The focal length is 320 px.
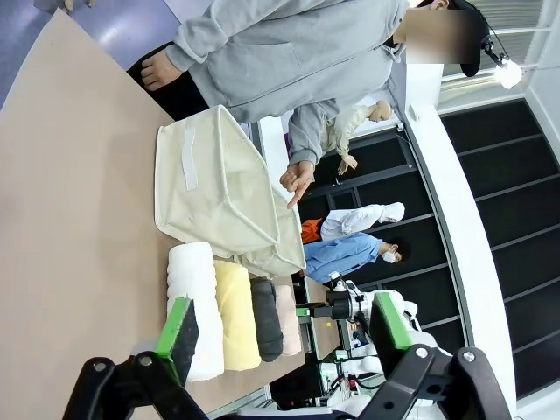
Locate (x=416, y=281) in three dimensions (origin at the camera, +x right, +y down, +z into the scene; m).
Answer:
(1.748, 0.844, 3.723)

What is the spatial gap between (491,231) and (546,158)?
140.1 centimetres

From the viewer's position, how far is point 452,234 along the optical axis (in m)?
3.386

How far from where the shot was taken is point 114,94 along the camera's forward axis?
45.6 cm

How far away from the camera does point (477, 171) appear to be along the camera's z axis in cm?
345.3

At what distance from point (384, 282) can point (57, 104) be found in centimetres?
402.3

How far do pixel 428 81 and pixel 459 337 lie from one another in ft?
10.351

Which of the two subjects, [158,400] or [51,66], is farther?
[51,66]

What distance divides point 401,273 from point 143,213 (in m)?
3.848

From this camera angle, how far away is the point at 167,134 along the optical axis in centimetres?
56.3

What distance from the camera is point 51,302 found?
10.54 inches

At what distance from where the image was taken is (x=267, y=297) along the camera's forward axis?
0.756 meters

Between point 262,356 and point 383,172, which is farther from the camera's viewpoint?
point 383,172

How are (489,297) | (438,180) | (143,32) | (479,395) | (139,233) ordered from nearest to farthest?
(479,395)
(139,233)
(143,32)
(489,297)
(438,180)

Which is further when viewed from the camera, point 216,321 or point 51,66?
point 216,321

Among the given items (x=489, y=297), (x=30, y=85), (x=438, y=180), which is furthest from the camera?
(x=438, y=180)

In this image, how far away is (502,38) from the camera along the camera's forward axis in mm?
2470

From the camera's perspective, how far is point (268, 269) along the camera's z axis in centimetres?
86.7

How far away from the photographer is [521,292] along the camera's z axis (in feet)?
9.550

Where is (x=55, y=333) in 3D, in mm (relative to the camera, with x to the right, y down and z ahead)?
(-236, 126, 259)

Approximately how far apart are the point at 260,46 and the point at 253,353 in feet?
2.175

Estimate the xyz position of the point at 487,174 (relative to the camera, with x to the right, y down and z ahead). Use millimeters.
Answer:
(2637, -510, 3398)

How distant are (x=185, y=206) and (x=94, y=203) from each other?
0.523ft
